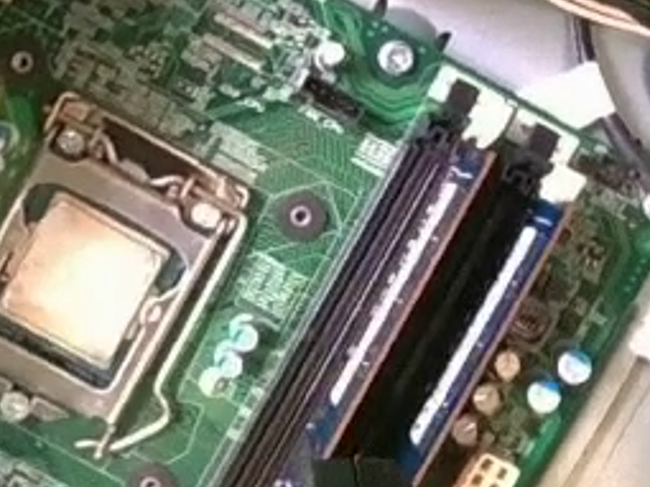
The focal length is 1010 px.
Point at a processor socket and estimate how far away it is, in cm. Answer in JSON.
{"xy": [110, 253], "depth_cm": 23.6}
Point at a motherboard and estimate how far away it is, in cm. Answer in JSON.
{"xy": [49, 223], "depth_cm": 23.6}
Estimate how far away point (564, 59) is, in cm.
24.7
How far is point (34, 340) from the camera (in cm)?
24.0
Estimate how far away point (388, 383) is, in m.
0.22
